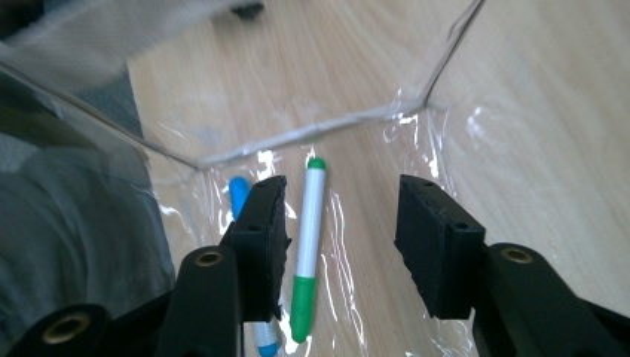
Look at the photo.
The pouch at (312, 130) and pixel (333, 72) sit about 57 millimeters from each other.
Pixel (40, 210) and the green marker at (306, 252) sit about 253 millimeters from each other.
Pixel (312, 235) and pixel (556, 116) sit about 214 millimeters from each other.
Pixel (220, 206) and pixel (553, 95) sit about 283 millimeters from each other.
